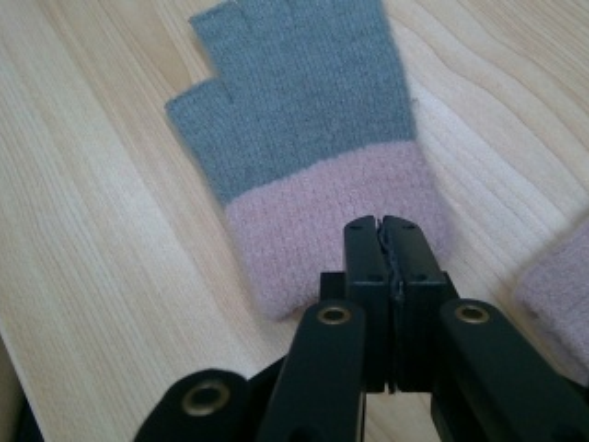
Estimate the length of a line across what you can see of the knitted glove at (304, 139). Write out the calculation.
Real span: about 9.5 cm
Endpoints: (207, 178), (407, 99)
Span in pixels = sqrt((407 - 207)^2 + (178 - 99)^2) = 215 px
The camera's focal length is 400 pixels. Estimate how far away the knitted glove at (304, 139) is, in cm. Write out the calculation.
Depth = focal length * real span / span in pixels = 400 * 9.5 / 215 = 17.7 cm
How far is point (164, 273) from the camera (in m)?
0.166
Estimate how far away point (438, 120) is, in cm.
17.9
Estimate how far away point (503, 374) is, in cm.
5.6
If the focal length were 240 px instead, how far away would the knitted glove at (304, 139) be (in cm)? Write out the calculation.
Depth = focal length * real span / span in pixels = 240 * 9.5 / 215 = 10.6 cm
